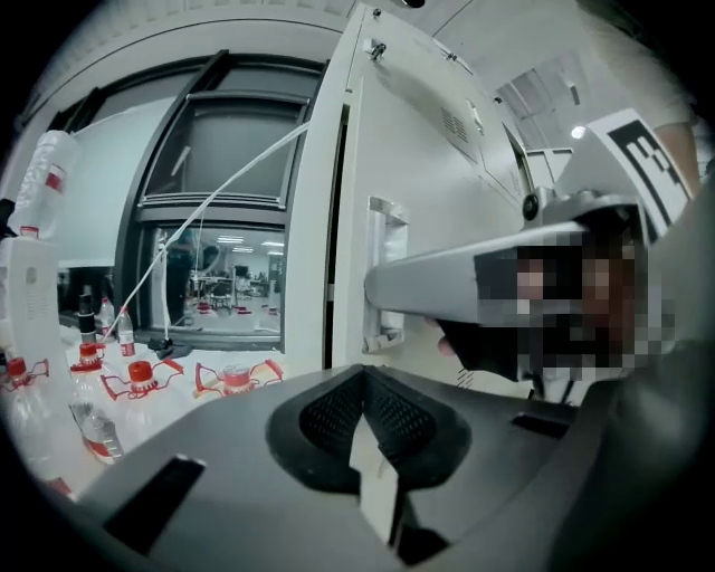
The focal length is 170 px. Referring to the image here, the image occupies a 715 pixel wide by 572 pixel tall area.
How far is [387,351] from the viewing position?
0.399ft

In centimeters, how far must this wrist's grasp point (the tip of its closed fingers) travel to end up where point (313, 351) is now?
4.1

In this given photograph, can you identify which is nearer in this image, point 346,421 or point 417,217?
point 346,421

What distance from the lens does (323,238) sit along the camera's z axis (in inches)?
4.53

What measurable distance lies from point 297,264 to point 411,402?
10.4 cm

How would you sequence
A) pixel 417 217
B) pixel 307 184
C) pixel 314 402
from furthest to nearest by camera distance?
pixel 417 217, pixel 307 184, pixel 314 402

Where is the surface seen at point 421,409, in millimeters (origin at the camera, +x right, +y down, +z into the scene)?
(25, 51, 58)

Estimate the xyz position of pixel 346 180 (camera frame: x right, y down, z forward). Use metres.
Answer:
(-0.010, -0.082, 0.117)

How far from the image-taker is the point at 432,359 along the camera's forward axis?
141 millimetres

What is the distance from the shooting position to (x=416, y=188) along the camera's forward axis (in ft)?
0.45

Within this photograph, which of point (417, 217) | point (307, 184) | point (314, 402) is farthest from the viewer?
point (417, 217)

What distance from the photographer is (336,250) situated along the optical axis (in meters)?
0.12

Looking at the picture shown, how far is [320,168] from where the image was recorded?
0.11m

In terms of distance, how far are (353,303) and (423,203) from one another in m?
0.11

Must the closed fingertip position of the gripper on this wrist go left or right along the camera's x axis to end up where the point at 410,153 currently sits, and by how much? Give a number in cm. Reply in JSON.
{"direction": "right", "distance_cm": 4.2}

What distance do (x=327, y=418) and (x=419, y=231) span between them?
0.15 metres

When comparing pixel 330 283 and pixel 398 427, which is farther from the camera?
pixel 330 283

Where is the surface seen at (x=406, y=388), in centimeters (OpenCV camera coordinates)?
(2.3, 5.0, 7.4)

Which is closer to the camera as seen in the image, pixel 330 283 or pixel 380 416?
pixel 380 416

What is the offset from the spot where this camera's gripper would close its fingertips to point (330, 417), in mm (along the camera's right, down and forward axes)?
(-23, 12, -39)

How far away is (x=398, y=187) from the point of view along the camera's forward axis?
131mm

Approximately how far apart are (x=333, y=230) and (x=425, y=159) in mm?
131

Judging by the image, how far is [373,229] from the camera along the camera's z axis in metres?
0.12

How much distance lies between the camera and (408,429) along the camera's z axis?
0.06 m

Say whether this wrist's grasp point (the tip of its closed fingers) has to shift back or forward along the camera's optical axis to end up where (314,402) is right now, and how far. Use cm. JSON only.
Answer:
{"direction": "back", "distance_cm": 4.6}

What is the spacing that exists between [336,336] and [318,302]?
0.03 m

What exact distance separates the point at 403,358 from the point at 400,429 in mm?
64
